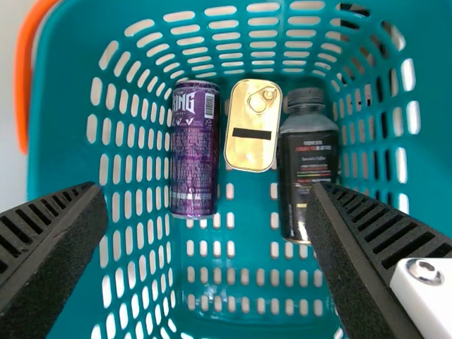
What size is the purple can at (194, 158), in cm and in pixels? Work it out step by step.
True size ≈ 14.6 cm
Endpoints: (193, 218), (196, 80)
Size in pixels = √((196 - 193)² + (218 - 80)²) = 138 px
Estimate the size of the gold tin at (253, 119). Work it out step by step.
True size ≈ 9.6 cm
Endpoints: (246, 170), (259, 79)
Size in pixels = √((259 - 246)² + (170 - 79)²) = 92 px
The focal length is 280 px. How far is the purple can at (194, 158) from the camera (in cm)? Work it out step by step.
Distance = focal length · true size / size in pixels = 280 · 14.6 / 138 = 29.6 cm
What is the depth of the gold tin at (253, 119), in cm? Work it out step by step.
Distance = focal length · true size / size in pixels = 280 · 9.6 / 92 = 29.2 cm
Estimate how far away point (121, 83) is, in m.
0.232
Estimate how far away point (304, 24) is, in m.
0.217
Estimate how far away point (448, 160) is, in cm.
15.0
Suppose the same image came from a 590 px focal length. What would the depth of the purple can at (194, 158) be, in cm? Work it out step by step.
Distance = focal length · true size / size in pixels = 590 · 14.6 / 138 = 62.4 cm
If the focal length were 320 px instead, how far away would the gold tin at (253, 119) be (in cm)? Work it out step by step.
Distance = focal length · true size / size in pixels = 320 · 9.6 / 92 = 33.4 cm
